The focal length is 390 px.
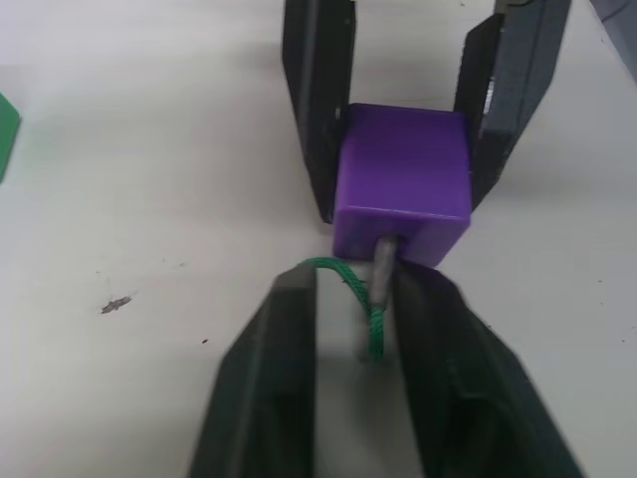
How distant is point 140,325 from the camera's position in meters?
0.097

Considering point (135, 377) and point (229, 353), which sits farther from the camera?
point (135, 377)

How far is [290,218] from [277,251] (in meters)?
0.010

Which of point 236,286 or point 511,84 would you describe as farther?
point 236,286

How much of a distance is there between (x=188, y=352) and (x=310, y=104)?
0.209 feet

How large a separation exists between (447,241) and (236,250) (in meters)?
0.054

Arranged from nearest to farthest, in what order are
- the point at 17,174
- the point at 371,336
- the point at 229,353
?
1. the point at 229,353
2. the point at 371,336
3. the point at 17,174

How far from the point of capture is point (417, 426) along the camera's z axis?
0.072m

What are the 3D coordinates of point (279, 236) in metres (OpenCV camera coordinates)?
(-0.011, 0.000, 0.106)

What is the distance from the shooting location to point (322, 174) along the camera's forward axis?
0.306 feet

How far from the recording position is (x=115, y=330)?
9.7 centimetres

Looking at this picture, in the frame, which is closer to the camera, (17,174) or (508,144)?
(508,144)

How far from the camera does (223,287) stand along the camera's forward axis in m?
0.101

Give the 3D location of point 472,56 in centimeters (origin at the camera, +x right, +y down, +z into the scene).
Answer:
(3.6, -4.2, 9.0)

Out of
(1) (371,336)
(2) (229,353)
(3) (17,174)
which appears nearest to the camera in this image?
(2) (229,353)

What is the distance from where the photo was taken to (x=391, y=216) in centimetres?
7.9

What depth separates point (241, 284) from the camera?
10.0 centimetres

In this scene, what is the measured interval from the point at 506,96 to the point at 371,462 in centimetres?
8.0

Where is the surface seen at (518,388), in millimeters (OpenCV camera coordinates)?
(31, 24, 61)

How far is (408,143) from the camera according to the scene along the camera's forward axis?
8.4cm

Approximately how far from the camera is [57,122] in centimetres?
13.4

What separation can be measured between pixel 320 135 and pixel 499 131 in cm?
3.9
